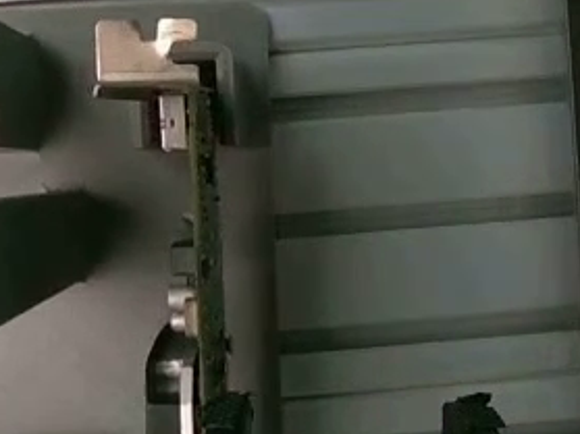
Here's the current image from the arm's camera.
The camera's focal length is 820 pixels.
<question>In this photo, does the spot at [360, 5] lie less than 6 inches from the point the shot was taken from?</question>
<answer>no</answer>
<question>From this vantage point, how far off is the spot at [429, 210], in inches?</question>
<answer>10.9 inches</answer>
<question>Say the depth of the spot at [556, 395]. (Unit: inches)</question>
<answer>11.1 inches</answer>
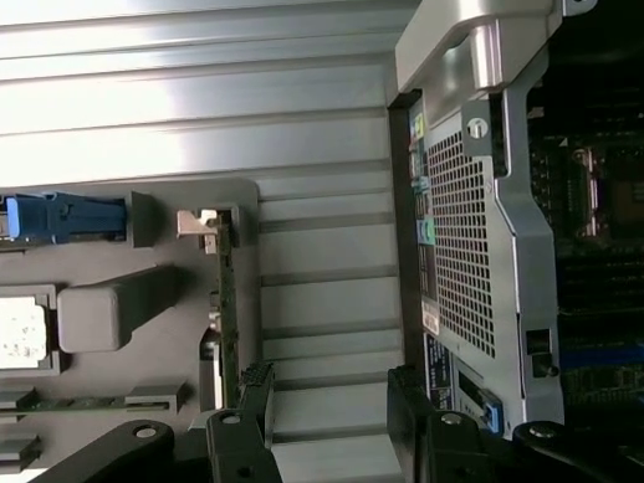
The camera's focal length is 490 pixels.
<question>In this photo, does the spot at [11, 442] lie less than 6 inches from the point the shot was taken from?</question>
<answer>no</answer>
<question>From this vantage point, how far off is the spot at [417, 307], in inches?</question>
<answer>13.9 inches</answer>
<question>Say the depth of the spot at [463, 61]. (Unit: inches)</question>
<answer>8.8 inches</answer>
